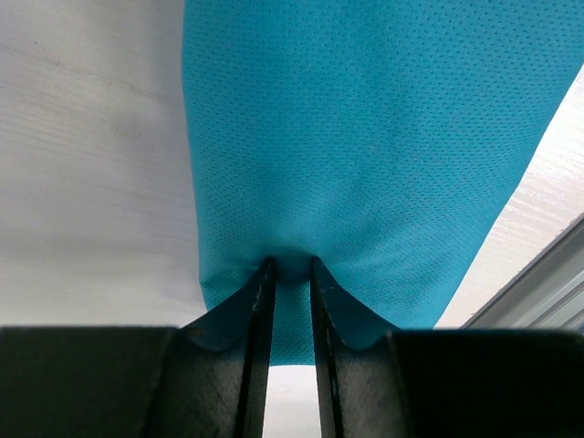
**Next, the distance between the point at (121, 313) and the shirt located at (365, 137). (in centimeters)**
13.5 cm.

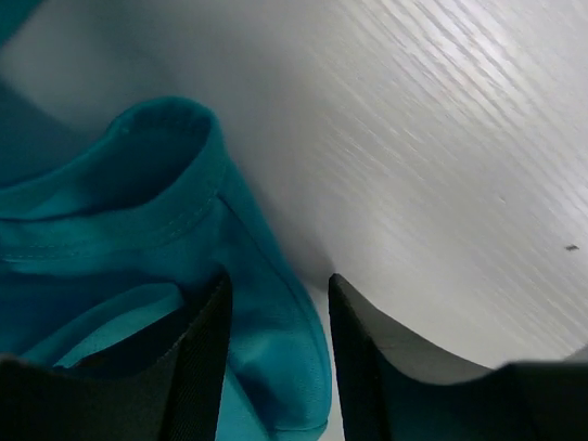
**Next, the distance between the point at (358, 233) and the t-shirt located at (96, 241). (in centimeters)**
8.2 cm.

